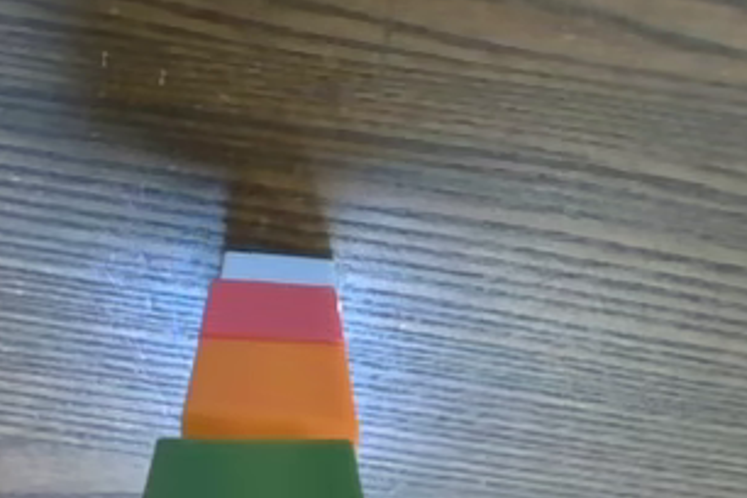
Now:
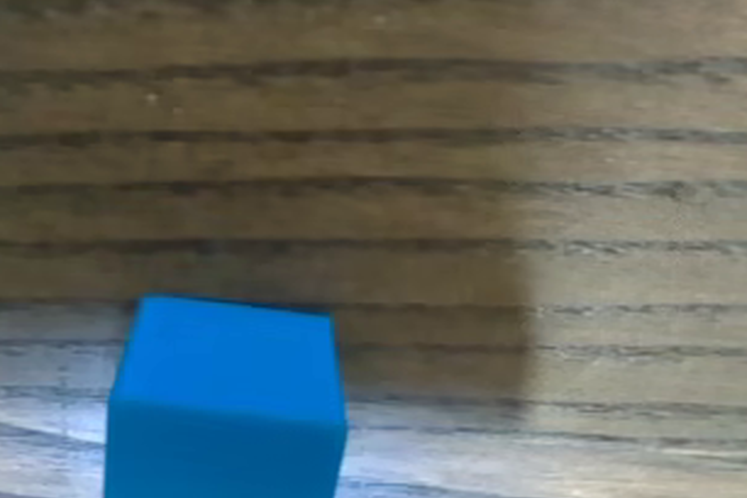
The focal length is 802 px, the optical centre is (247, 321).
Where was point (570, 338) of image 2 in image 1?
out of view
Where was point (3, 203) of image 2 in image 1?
out of view
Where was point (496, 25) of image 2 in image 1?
out of view
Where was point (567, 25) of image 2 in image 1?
out of view
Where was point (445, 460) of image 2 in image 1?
out of view
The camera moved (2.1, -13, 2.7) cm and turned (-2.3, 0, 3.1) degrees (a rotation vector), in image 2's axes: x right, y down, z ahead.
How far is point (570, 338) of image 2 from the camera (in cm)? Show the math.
Match in image 1: out of view, so can't triangulate
Estimated depth ≈ 10.9 cm
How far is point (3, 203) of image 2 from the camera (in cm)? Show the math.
Match in image 1: out of view, so can't triangulate
Estimated depth ≈ 10.2 cm
